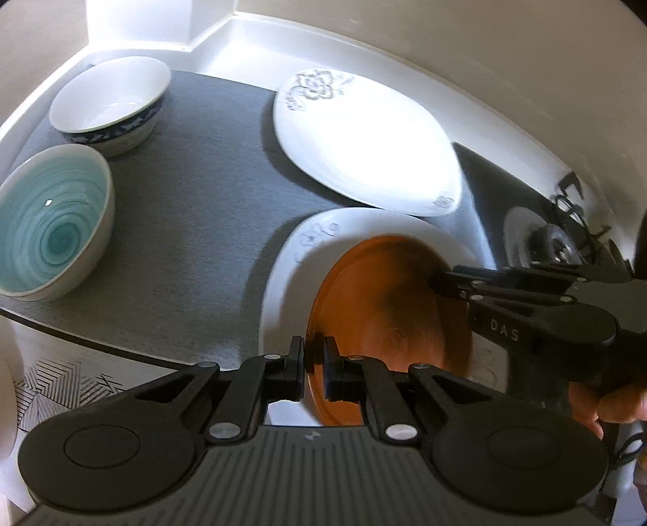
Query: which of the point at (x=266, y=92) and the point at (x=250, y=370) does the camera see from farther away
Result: The point at (x=266, y=92) is further away.
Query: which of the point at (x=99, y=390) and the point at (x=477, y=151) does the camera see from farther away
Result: The point at (x=477, y=151) is further away.
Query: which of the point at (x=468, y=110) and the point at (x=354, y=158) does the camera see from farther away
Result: The point at (x=468, y=110) is further away.
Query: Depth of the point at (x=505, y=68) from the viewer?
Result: I'd say 0.333 meters.
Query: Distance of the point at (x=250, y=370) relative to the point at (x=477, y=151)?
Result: I'd say 0.474 meters.
